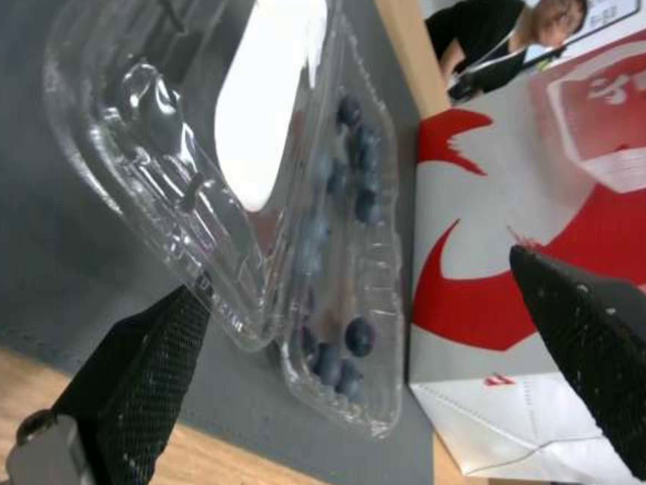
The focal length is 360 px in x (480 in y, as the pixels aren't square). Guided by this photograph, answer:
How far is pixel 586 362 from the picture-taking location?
8.5 centimetres

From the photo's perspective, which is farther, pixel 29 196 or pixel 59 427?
pixel 29 196

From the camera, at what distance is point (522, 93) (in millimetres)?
399

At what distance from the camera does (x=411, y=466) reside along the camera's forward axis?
310 mm

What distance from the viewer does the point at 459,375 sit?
301 mm

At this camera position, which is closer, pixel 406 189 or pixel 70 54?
pixel 70 54

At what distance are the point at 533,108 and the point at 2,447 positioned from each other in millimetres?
439

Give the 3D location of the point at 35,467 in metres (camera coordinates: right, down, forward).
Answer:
(-0.051, 0.030, 0.064)

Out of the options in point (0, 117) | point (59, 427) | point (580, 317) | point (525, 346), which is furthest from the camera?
point (525, 346)

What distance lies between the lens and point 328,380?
0.208 meters

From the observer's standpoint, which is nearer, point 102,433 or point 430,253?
point 102,433

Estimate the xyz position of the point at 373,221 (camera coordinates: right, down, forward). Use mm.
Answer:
(35, -10, 252)

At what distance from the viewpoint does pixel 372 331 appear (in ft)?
0.762

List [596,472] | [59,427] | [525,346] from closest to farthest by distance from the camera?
1. [59,427]
2. [525,346]
3. [596,472]

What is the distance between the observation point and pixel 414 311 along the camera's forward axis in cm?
35.3

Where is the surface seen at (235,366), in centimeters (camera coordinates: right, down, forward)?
(-4.0, 4.3, 16.6)

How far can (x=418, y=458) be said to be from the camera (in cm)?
32.4

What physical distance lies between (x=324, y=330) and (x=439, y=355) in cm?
14.5

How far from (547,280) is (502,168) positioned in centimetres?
29.4

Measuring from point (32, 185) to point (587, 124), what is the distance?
1.308ft

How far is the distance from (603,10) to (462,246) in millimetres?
2894

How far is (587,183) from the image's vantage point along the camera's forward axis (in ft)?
0.987

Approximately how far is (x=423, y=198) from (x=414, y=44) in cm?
27.0
